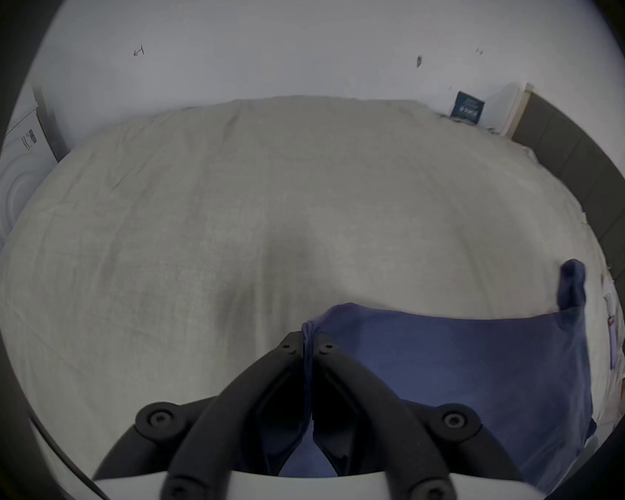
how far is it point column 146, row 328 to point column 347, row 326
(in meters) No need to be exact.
0.17 m

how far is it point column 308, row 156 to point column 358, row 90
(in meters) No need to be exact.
0.54 m

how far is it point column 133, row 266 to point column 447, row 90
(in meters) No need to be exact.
1.05 m

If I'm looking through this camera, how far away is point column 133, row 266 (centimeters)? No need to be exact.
17 cm

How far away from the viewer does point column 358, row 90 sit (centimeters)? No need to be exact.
58 cm

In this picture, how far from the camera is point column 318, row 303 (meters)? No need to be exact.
0.17 m

